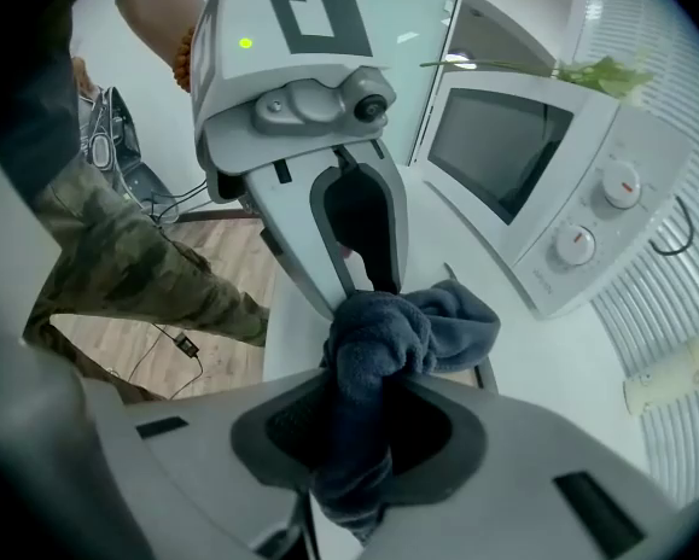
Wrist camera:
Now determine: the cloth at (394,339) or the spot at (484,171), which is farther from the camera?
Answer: the spot at (484,171)
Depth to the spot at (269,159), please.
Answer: approx. 6.8 cm
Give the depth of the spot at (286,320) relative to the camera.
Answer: approx. 13.8 cm
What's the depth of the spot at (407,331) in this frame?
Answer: approx. 10.4 cm
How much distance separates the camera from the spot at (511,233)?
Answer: approx. 17.8 cm
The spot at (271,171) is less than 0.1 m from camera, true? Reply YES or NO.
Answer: YES
